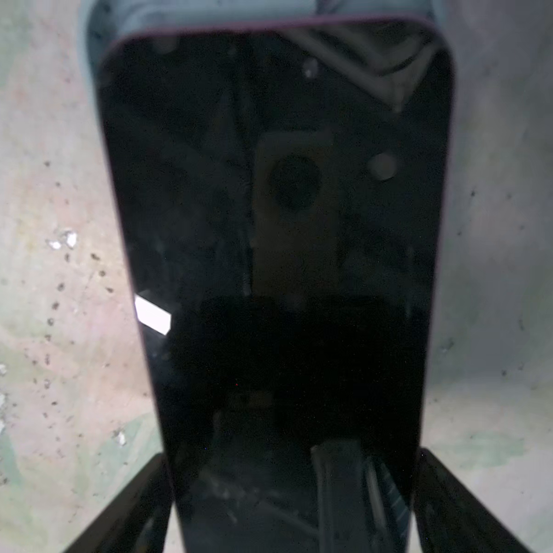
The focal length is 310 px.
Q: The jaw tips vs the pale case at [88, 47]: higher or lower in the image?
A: In the image, the jaw tips appear lower than the pale case at [88, 47].
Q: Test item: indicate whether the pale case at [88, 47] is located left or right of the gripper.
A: Easy: left.
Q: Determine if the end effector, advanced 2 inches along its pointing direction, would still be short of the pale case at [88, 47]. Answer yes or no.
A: no
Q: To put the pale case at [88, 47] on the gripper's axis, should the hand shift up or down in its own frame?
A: Move up.
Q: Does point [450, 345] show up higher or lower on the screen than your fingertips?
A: Point [450, 345] is higher in the image.
